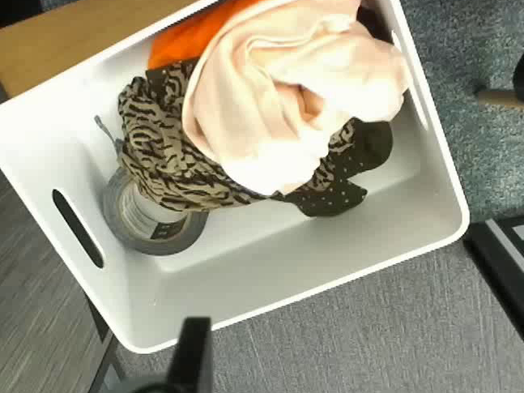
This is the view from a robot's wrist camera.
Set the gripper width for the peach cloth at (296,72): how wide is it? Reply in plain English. Approximately 18.1 cm.
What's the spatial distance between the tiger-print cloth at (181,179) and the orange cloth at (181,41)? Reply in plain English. It comes to 14.0 cm.
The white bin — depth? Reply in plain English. 71.0 cm, roughly.
